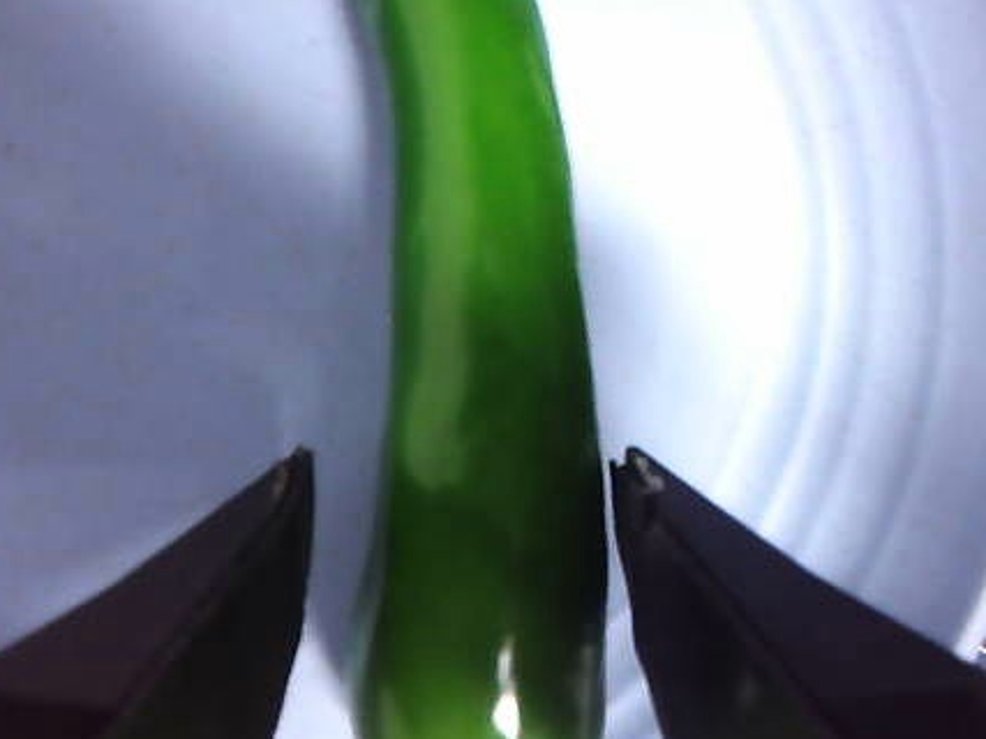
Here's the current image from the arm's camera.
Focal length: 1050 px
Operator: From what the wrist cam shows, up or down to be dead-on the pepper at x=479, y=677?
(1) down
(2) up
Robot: 1
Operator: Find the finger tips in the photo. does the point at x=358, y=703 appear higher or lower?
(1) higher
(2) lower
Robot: 2
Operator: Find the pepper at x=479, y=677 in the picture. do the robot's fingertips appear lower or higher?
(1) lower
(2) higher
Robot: 2
